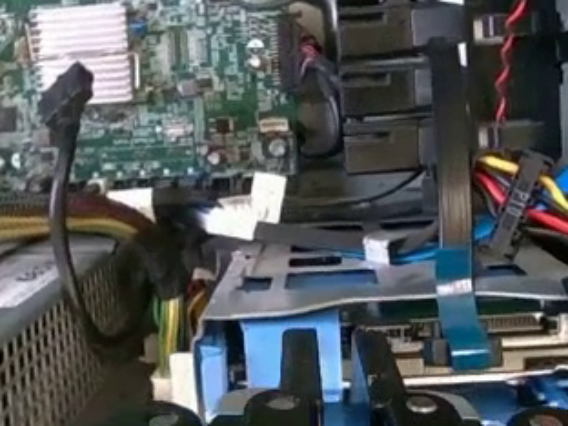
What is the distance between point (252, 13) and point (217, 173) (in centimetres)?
7.5

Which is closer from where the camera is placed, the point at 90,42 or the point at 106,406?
the point at 106,406

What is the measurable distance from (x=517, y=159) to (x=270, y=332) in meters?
0.081

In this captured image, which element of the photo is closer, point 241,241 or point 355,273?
point 355,273

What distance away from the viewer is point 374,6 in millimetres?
244

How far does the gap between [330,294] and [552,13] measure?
117mm

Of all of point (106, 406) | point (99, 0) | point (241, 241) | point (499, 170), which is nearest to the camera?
point (499, 170)

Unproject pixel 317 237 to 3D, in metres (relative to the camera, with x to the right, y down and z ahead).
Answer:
(0.012, 0.009, 0.263)

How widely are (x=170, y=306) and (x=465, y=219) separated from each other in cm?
14.6

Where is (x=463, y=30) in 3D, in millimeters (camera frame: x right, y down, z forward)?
(60, -61, 236)

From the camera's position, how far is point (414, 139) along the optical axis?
248 millimetres

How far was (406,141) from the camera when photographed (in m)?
0.249

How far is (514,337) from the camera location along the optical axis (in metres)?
0.200

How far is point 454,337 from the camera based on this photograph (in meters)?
0.145

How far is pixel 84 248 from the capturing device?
31.4cm

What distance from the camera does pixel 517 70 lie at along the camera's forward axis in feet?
0.763

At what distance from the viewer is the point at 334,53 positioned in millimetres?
321

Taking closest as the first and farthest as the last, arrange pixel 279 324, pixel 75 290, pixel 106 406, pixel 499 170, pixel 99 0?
pixel 499 170
pixel 279 324
pixel 75 290
pixel 106 406
pixel 99 0

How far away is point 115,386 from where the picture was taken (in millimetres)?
294

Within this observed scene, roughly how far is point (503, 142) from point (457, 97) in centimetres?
7.3

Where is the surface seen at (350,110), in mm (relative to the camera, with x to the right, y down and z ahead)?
(23, -36, 249)

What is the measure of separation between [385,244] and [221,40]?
0.437 feet

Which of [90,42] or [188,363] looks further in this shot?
[90,42]
